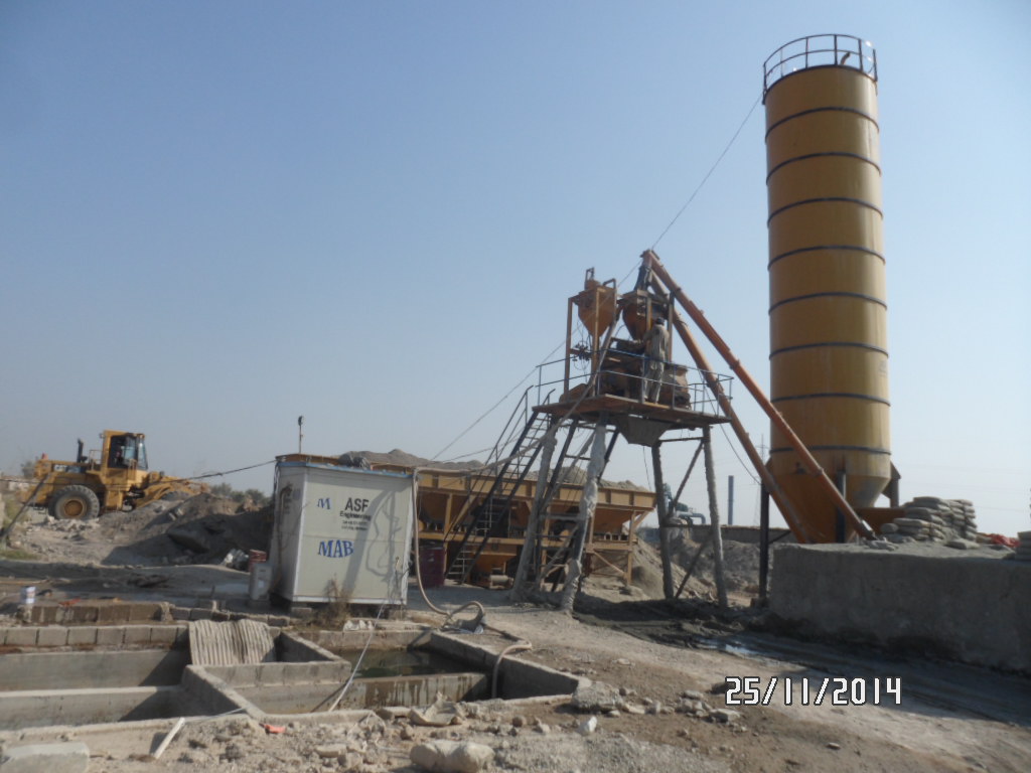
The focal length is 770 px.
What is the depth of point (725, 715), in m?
6.385
